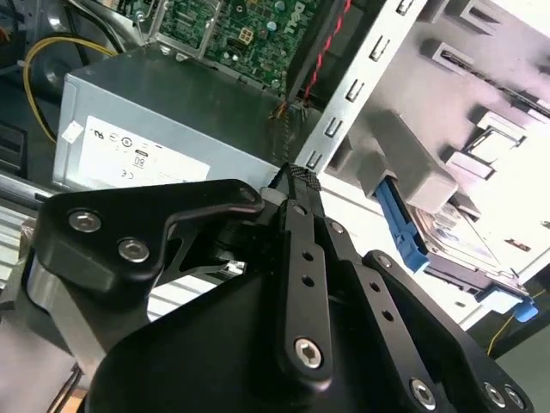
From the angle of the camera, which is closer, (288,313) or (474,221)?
(288,313)

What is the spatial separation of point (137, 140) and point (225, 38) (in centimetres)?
15.0

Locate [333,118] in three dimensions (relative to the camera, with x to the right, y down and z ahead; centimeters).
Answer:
(3.2, -4.6, 18.3)

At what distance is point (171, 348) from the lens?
6.0cm

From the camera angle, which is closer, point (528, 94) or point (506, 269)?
point (506, 269)

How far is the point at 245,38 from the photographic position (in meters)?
0.30

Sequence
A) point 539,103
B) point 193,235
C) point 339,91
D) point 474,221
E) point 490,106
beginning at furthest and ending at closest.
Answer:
point 474,221
point 490,106
point 539,103
point 339,91
point 193,235

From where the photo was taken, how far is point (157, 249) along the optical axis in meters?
0.07

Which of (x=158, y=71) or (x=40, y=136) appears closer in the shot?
(x=158, y=71)

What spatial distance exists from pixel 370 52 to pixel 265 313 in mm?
138

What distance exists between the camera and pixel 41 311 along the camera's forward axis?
0.250 ft

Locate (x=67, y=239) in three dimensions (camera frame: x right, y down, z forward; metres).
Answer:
(-0.040, 0.007, 0.066)

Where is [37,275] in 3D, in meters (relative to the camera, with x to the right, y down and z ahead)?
(-0.050, 0.015, 0.072)

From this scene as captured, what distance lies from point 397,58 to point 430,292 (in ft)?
1.10

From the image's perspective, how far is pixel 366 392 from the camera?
69 mm

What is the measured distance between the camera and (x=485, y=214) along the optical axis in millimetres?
416

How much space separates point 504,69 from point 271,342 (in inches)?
14.45

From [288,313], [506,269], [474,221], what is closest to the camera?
[288,313]

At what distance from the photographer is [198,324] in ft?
0.22

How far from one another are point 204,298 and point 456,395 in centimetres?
6.4

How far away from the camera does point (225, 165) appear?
0.22m

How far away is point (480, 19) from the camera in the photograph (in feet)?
0.96

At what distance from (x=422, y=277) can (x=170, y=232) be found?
46.0cm
